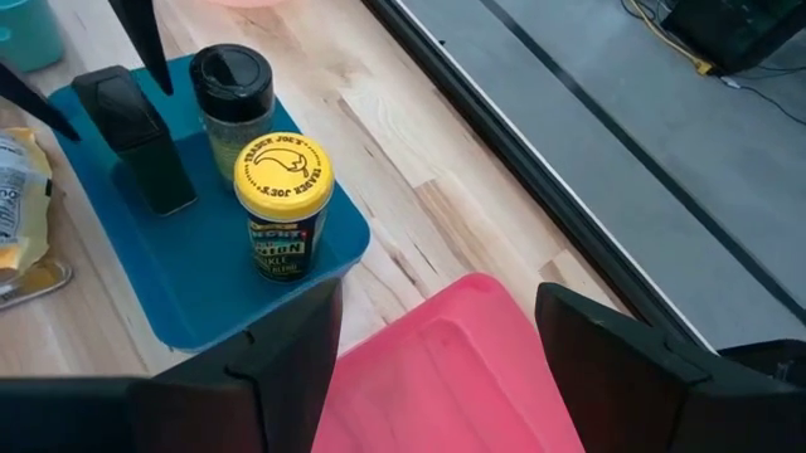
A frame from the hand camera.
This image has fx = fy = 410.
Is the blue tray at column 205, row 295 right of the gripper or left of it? left
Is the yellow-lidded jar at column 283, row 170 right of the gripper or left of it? left
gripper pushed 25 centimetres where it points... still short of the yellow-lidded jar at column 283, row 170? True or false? false
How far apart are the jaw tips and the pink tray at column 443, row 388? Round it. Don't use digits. twenty centimetres
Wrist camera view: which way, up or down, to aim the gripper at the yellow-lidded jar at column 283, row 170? up
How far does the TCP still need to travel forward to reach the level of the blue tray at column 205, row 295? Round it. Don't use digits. fifteen centimetres
